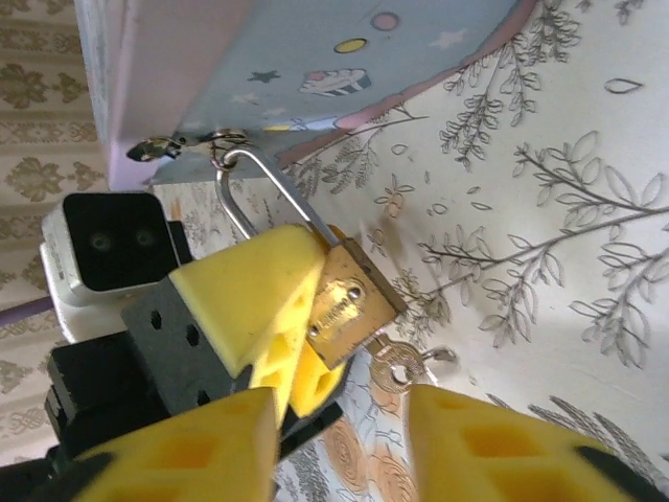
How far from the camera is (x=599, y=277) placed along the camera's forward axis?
7.8 cm

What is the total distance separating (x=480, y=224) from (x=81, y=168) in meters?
0.715

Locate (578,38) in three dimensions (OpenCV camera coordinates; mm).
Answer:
(45, -39, 75)

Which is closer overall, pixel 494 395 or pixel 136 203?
pixel 494 395

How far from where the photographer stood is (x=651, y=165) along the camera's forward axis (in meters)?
0.068

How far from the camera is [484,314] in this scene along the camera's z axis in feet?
0.342

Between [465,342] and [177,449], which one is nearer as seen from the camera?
[177,449]

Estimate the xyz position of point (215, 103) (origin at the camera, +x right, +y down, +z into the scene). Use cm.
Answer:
(-3.1, -3.8, 10.5)

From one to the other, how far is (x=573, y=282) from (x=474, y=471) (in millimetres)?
45

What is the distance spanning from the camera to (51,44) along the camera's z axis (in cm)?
63.6

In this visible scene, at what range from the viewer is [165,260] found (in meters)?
0.175

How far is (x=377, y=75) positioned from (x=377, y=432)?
0.421 feet

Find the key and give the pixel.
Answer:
(400, 365)

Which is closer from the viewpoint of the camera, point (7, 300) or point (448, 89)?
point (448, 89)

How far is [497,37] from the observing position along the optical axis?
0.286 ft

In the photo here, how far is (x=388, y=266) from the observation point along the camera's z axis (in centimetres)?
13.6

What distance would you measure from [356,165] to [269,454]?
95 mm

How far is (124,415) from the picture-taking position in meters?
0.127
